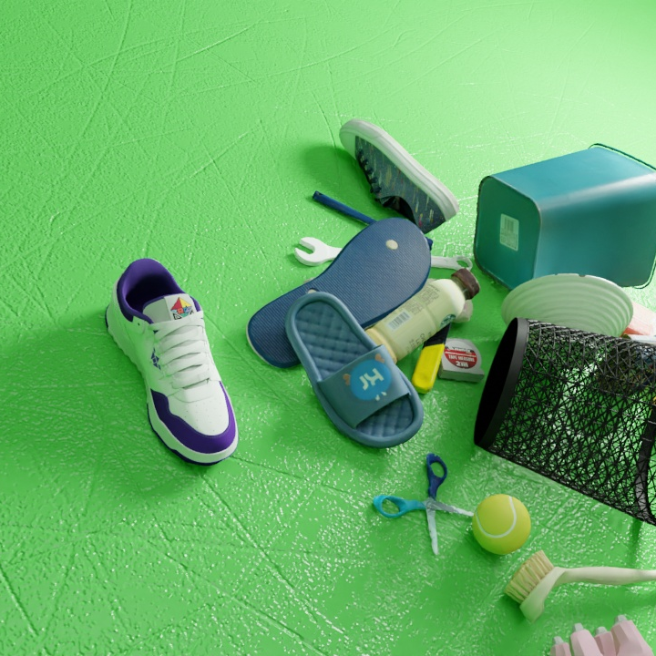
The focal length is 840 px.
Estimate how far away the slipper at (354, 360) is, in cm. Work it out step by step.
Opposite edges: (298, 298), (401, 444)
Physical size parallel to the image plane: about 20.7 cm
Size in pixels = sqrt((401 - 298)^2 + (444 - 298)^2) = 179 px
Depth = focal length * physical size / size in pixels = 840 * 20.7 / 179 = 97.1 cm
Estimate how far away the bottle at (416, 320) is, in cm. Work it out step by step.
Opposite edges: (380, 345), (471, 272)
Physical size parallel to the image plane: about 14.8 cm
Size in pixels = sqrt((471 - 380)^2 + (345 - 272)^2) = 117 px
Depth = focal length * physical size / size in pixels = 840 * 14.8 / 117 = 106.3 cm
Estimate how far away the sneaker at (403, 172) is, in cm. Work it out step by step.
Opposite edges: (341, 126), (446, 221)
Physical size parallel to the image plane: about 21.4 cm
Size in pixels = sqrt((446 - 341)^2 + (221 - 126)^2) = 142 px
Depth = focal length * physical size / size in pixels = 840 * 21.4 / 142 = 126.6 cm
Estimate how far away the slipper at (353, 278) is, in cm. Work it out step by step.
Opposite edges: (263, 360), (424, 235)
Physical size parallel to the image plane: about 26.3 cm
Size in pixels = sqrt((424 - 263)^2 + (360 - 235)^2) = 204 px
Depth = focal length * physical size / size in pixels = 840 * 26.3 / 204 = 108.3 cm
